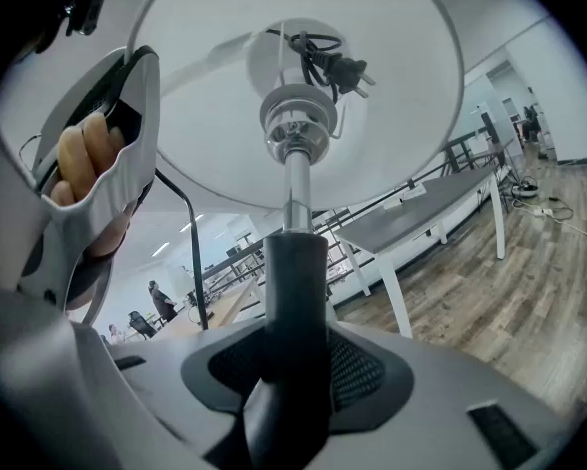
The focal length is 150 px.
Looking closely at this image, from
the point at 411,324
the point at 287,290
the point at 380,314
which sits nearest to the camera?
the point at 287,290

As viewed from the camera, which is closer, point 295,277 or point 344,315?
point 295,277

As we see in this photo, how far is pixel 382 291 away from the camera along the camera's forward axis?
133.4 cm

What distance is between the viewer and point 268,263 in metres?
0.079

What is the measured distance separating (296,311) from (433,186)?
1.476 m

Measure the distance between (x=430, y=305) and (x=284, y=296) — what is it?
1392 mm

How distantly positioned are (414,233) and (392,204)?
0.557 metres

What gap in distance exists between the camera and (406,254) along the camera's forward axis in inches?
59.26

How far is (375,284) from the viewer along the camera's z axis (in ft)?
4.730

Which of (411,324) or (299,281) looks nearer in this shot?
(299,281)

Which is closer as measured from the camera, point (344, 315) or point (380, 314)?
point (380, 314)

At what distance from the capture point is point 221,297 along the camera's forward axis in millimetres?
1223

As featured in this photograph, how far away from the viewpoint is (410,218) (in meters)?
0.657

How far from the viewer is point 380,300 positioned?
1242mm

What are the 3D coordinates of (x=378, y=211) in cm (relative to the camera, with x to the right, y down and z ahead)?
(70.7, -20.1, 114.6)

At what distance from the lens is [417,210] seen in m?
0.697

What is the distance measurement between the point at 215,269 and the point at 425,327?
201.4 centimetres

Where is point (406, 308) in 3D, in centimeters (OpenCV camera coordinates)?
(91.5, 59.6, 96.4)

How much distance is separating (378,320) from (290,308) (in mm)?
1390

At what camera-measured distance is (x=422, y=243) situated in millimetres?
1481

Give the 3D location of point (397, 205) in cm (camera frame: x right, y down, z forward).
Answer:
(79.1, -23.3, 100.0)

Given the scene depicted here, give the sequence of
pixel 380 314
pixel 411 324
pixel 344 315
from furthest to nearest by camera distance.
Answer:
1. pixel 344 315
2. pixel 380 314
3. pixel 411 324

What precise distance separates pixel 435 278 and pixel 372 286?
0.636 m
